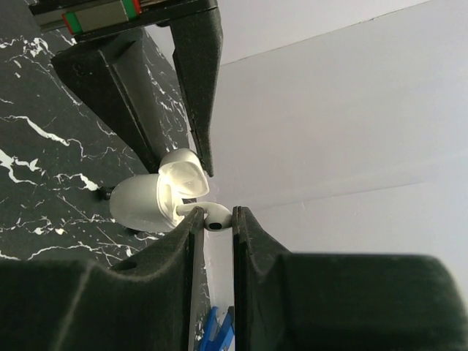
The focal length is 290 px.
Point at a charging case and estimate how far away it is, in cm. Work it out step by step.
Location: (145, 201)
Opposite edges: (119, 222), (202, 171)
Span in pixels = sqrt((202 - 119)**2 + (222 - 171)**2) = 97 px
True span ~ 4.9 cm
Depth = focal length * true span / span in pixels = 290 * 4.9 / 97 = 14.6 cm
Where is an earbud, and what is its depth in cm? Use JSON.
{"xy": [218, 219], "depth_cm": 14.6}
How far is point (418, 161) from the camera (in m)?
0.597
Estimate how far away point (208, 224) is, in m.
0.146
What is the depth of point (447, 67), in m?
0.629
